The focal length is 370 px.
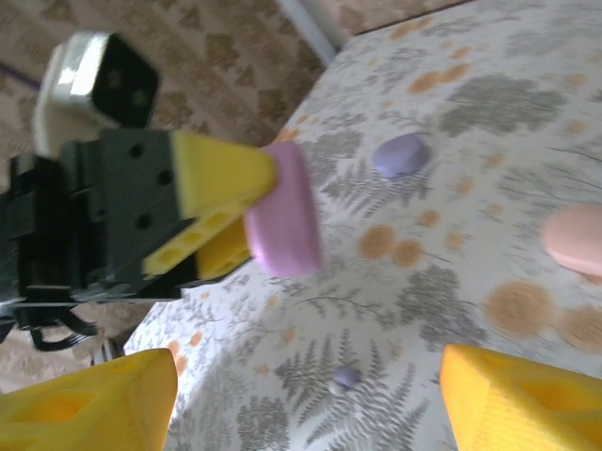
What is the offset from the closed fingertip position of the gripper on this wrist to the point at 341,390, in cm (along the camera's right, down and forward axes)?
(3.0, 9.9, 20.5)

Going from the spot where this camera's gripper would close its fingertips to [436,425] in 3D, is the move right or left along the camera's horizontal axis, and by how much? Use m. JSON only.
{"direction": "right", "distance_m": 0.088}

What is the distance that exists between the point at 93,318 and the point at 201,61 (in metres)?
0.50

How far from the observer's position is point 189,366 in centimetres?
45.8

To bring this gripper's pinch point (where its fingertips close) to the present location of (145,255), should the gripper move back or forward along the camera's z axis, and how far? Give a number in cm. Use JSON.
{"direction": "forward", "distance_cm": 3.7}

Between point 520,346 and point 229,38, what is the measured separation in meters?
0.68

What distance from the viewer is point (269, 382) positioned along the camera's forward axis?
1.176 ft

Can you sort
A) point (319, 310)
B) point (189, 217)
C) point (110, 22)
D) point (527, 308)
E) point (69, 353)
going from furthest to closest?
point (69, 353) → point (110, 22) → point (319, 310) → point (527, 308) → point (189, 217)

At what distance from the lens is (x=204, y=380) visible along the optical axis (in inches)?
16.68

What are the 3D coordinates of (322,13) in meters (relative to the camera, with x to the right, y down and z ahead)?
(0.037, -0.423, 0.728)

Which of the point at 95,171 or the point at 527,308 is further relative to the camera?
the point at 527,308

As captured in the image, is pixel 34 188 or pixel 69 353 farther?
pixel 69 353

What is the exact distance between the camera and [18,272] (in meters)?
0.13

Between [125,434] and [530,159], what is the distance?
0.34m

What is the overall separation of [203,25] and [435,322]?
2.076 feet

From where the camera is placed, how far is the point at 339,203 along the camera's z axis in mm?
446

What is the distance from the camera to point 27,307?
0.17 metres

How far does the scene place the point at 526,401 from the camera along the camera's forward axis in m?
0.06

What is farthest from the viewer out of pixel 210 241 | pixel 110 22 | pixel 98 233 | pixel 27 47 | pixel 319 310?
pixel 110 22

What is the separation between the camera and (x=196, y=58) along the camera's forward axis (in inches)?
25.84

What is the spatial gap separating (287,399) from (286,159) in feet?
0.86

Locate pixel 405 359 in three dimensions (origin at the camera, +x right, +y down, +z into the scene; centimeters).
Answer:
(7.9, 10.4, 28.3)

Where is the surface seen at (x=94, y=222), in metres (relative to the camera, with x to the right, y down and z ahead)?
(-0.083, -0.001, 0.145)

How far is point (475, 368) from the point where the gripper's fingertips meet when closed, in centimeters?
3.9

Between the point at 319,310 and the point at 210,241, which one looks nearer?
the point at 210,241

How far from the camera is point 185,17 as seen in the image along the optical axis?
2.074 feet

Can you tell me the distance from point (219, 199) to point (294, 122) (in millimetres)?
566
